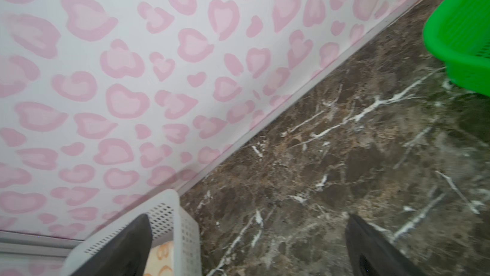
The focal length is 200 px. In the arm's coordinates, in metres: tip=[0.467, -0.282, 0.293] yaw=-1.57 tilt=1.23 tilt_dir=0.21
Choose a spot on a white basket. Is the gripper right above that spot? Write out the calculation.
White basket: at (161, 210)
Where the gripper would land: (348, 271)
Error right in the picture ~ -0.319 m
Error up in the picture ~ 0.104 m
Picture right, in the arm's axes = (cos(yaw), sin(yaw)) = (cos(-1.57), sin(-1.57)) = (0.001, -1.000)
Picture up, in the arm's axes = (-sin(yaw), cos(yaw)) = (1.000, 0.001)
Move = error right * picture right + error up * picture up = -0.319 * (0.001, -1.000) + 0.104 * (1.000, 0.001) = (0.104, 0.319) m
Target = tip + move = (0.467, -0.282) + (0.104, 0.319) = (0.571, 0.037) m
Length of the move = sqrt(0.104**2 + 0.319**2) = 0.336 m
Lined up (within 0.02 m)? 0.336 >= 0.02, so no
